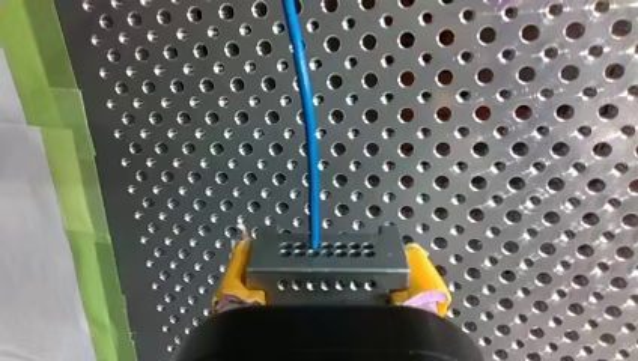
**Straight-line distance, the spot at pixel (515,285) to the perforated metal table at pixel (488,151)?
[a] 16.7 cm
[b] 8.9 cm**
[b]

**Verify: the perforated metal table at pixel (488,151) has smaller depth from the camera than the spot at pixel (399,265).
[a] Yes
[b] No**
[b]

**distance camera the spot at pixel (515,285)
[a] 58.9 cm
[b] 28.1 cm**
[b]

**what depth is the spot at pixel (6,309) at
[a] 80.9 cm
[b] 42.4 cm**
[b]

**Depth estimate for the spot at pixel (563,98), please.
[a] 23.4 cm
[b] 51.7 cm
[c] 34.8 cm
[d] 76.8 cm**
[a]

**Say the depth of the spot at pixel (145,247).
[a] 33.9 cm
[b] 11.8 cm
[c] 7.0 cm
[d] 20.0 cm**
[a]

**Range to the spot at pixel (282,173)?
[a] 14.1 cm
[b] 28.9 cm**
[b]

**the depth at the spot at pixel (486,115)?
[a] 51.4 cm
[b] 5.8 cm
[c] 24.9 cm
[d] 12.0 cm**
[c]

